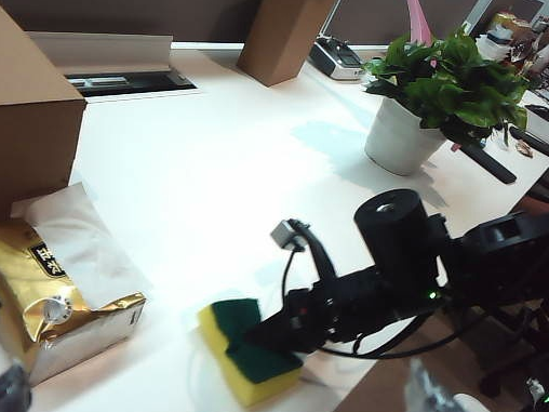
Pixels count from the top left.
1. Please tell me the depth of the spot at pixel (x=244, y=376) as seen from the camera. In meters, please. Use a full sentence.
The z-distance from the camera to the spot at pixel (x=244, y=376) is 0.456 m.
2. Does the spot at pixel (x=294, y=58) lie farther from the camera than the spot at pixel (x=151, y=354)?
Yep.
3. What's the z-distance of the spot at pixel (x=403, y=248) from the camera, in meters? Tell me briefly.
The depth at the spot at pixel (x=403, y=248) is 0.425 m.
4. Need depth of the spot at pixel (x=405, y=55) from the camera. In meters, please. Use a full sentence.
Relative to the camera, the spot at pixel (x=405, y=55) sits at a depth of 0.920 m.
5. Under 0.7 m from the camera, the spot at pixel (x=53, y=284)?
Yep.
